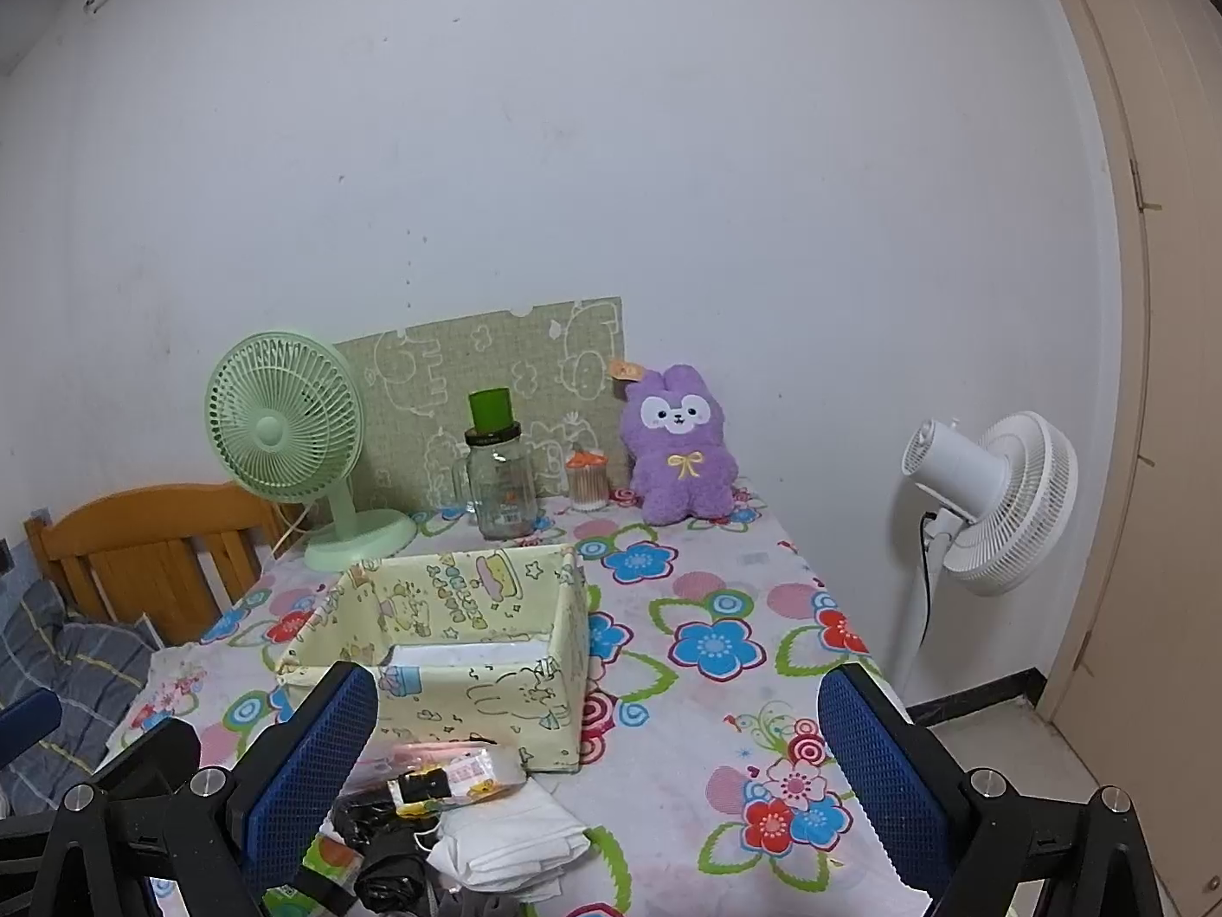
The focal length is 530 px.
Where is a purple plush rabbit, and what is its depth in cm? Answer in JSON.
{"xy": [670, 424], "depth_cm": 66.7}
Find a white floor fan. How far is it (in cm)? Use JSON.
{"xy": [1006, 490], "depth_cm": 58.9}
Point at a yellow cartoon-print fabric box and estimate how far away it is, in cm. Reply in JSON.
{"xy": [506, 592], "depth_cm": 43.3}
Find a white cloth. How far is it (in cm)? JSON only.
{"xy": [511, 842], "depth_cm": 22.8}
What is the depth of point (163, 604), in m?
0.85
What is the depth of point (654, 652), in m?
0.44
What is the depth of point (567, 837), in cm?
23.9
